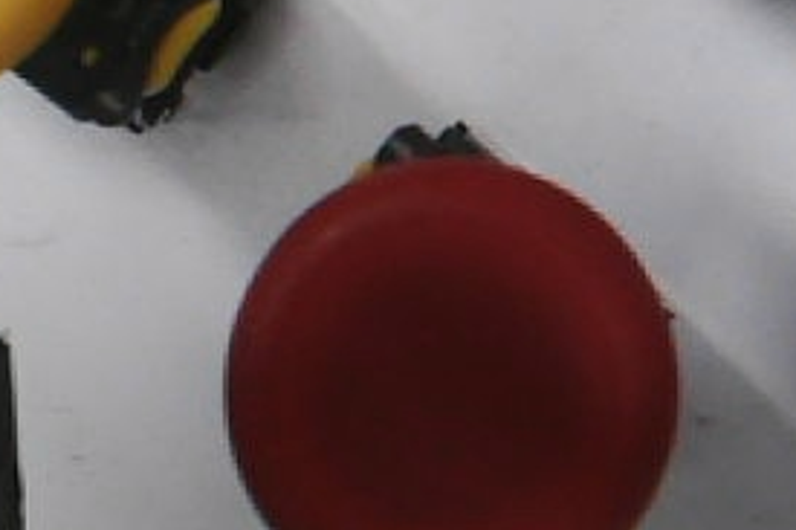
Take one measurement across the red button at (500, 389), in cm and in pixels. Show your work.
True span ≈ 3.8 cm
Edges: (227, 389), (675, 389)
Span in pixels = 675 - 227 = 448 px
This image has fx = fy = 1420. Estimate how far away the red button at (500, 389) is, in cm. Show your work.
Depth = focal length * true span / span in pixels = 1420 * 3.8 / 448 = 12.0 cm
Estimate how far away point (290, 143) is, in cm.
19.5
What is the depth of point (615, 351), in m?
0.117
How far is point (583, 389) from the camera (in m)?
0.117
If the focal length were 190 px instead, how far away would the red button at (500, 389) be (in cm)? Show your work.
Depth = focal length * true span / span in pixels = 190 * 3.8 / 448 = 1.6 cm
